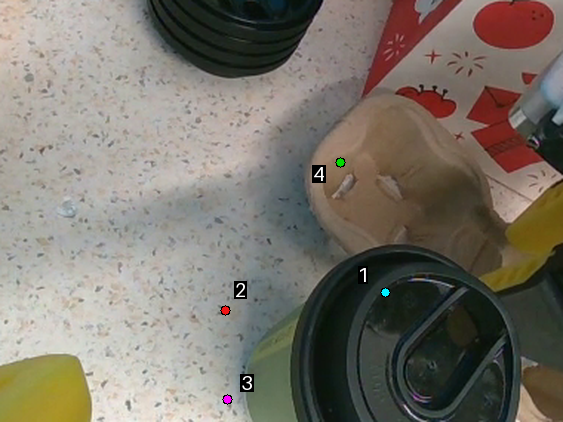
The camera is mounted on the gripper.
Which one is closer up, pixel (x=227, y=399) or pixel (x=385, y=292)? Pixel (x=385, y=292).
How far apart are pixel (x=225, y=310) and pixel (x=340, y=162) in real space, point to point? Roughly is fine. Roughly 10cm.
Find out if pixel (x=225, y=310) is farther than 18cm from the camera Yes.
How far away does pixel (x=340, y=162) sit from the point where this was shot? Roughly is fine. Roughly 31cm.
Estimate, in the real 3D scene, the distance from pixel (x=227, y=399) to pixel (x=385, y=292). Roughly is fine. Roughly 13cm.
